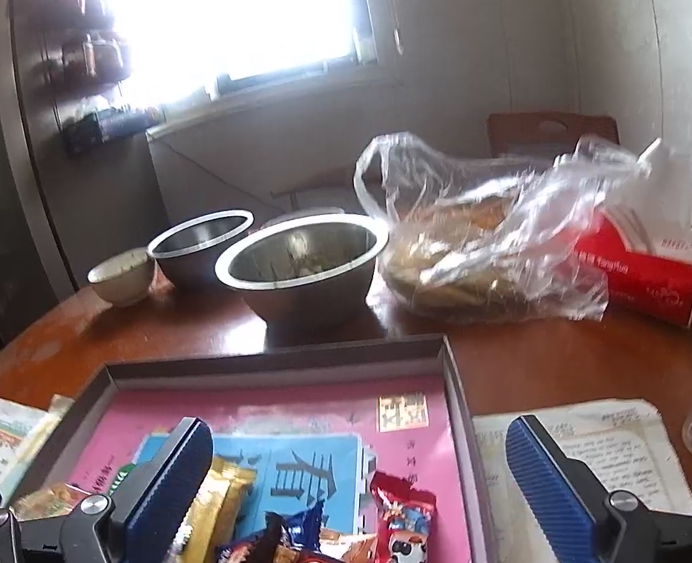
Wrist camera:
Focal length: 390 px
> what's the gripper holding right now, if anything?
nothing, it's empty
> What depth does the camera see the red packet located at (407, 530) at (inches)? Number only.
5.8
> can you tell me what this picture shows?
an open gripper is over a box with colorful wrapped snacks on a wooden table, with some bowls, a clear plastic bag of food and a red and white box behind it near a bright window.
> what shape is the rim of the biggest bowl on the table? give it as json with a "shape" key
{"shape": "round"}
